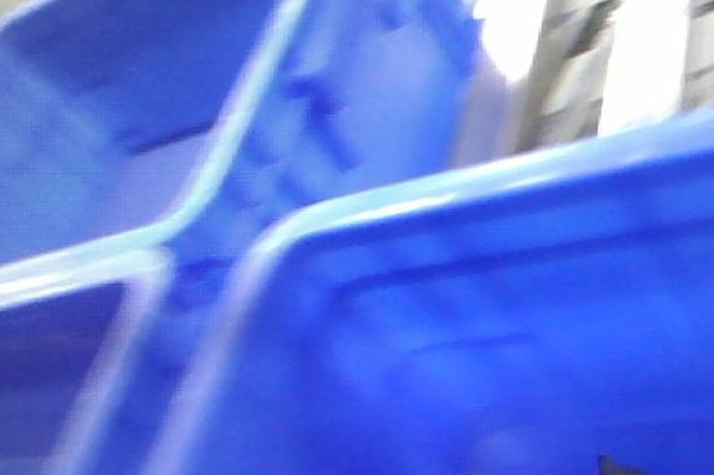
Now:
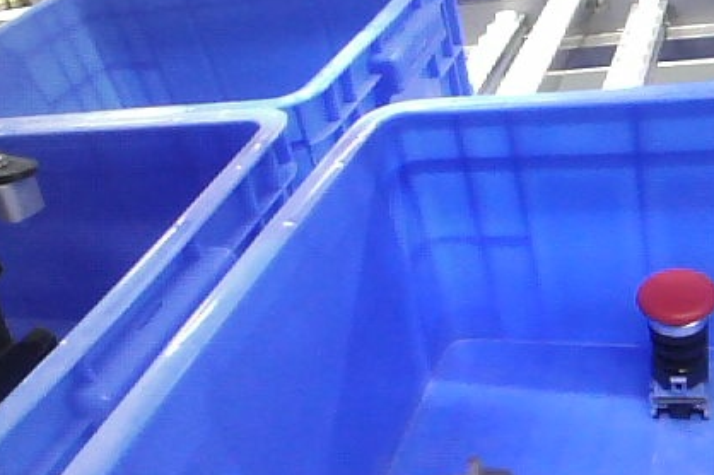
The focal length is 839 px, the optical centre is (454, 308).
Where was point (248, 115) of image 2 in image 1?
[127, 265]
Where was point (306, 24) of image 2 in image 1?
out of view
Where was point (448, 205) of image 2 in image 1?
[415, 316]
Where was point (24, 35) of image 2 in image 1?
out of view
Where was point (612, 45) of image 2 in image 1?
out of view
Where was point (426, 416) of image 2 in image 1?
out of view
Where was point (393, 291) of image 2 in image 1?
[377, 449]
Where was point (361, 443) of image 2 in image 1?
out of view
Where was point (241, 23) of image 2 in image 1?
[176, 7]
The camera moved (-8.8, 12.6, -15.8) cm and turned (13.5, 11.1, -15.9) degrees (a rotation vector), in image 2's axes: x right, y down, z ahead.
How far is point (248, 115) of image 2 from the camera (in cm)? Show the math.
Match in image 1: (127, 265)
Lens distortion: small
With the camera's turn undone = (127, 265) rotated by (-13.5, -11.1, 15.9) degrees = (-79, 346)
Parallax in x = -79 - 248 = -327 px
Pixels from centre = -79 - 454 = -533 px
Depth = (focal length * move right - pixels from centre * move ahead) / parallax = (839 * (-8.8) - (-533) * (-15.8)) / (-327) = (-7383.2 - 8421.4) / (-327) = -15804.6 / (-327) = 48.3 cm
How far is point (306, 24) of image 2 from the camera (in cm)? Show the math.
Match in image 1: out of view, so can't triangulate
Depth by eye: about 79.5 cm
